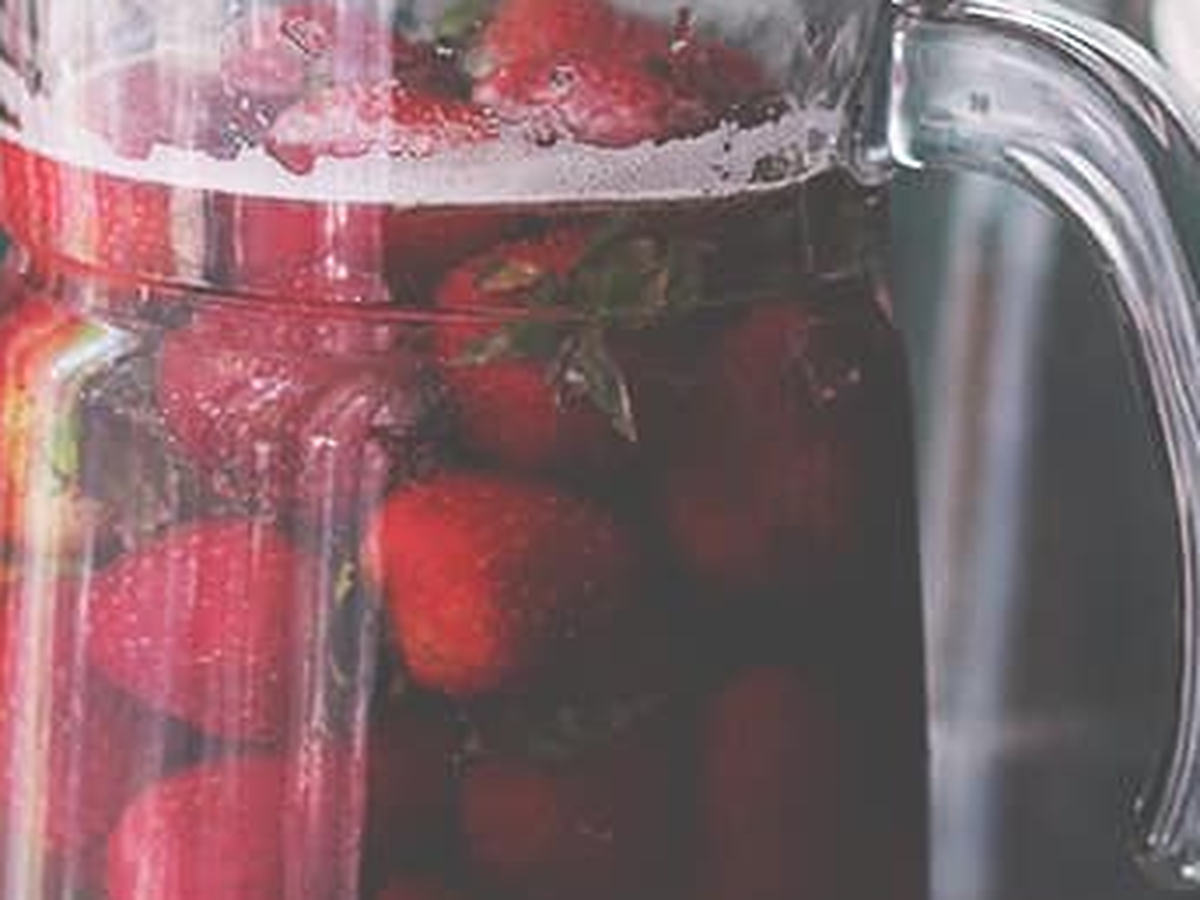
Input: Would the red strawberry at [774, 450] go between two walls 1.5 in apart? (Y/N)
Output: Y.
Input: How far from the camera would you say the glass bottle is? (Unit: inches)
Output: About 36.3 in from the camera.
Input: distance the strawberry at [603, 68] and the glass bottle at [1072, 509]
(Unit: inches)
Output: Straight line: 9.2 in.
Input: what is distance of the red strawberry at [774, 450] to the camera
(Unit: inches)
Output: About 28.4 in from the camera.
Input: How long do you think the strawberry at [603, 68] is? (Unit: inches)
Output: Roughly 1.4 in at its longest.
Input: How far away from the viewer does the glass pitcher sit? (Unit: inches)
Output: Looks like 27.9 in.
